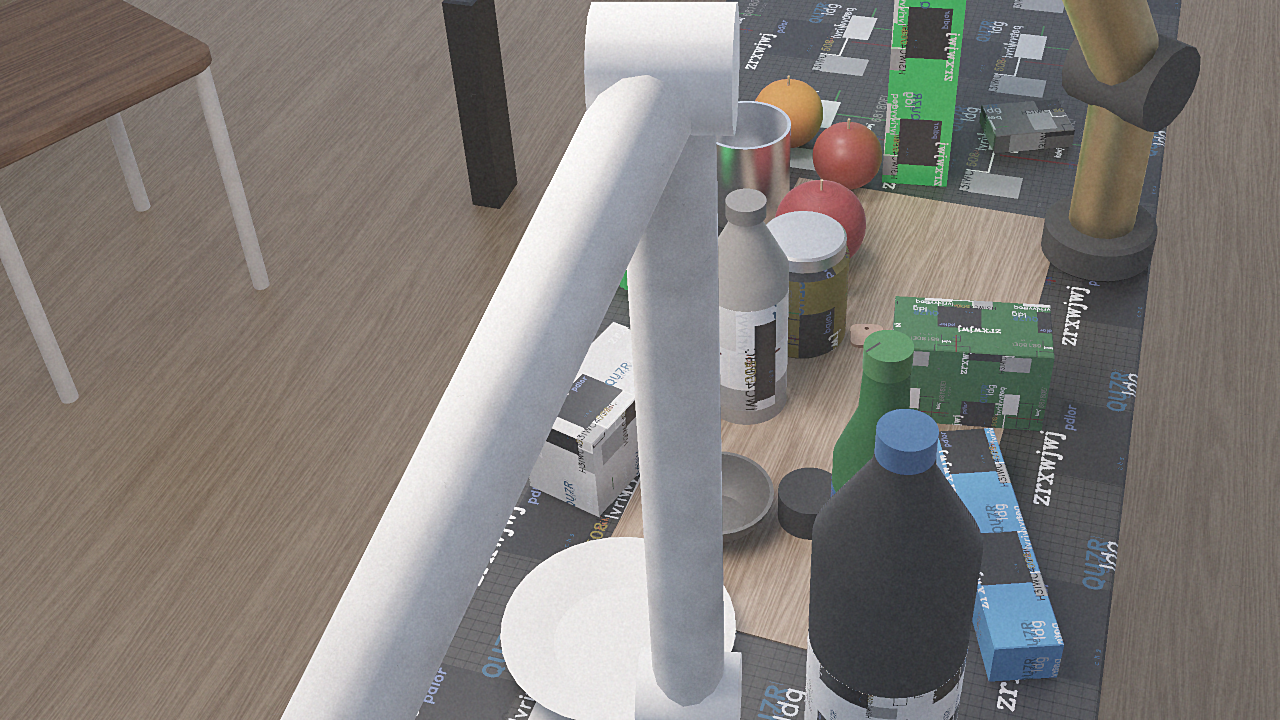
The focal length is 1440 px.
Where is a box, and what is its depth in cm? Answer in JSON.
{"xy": [978, 360], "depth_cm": 109.5}
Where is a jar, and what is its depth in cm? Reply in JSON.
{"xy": [814, 281], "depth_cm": 115.2}
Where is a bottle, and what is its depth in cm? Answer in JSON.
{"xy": [752, 313], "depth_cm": 108.0}
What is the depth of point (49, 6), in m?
2.379
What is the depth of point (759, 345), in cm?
110.2
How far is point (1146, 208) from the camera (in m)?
1.351
